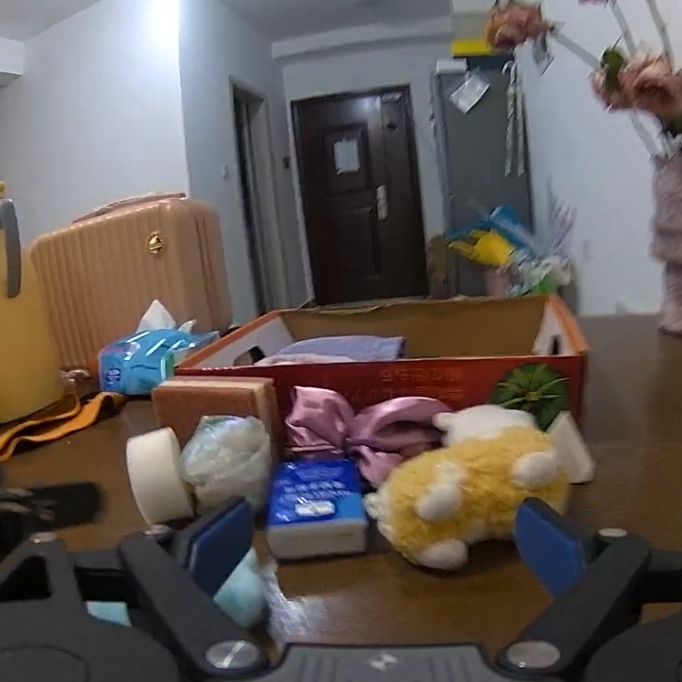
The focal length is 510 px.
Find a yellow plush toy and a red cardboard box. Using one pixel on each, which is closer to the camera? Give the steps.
Yellow plush toy: pixel (467, 493), depth ≈ 24.1 cm
Red cardboard box: pixel (573, 362), depth ≈ 33.7 cm
Compare the depths: 24.1 < 33.7
Answer: yellow plush toy
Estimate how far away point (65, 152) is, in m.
2.586
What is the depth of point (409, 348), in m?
0.585
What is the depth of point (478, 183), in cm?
292.1
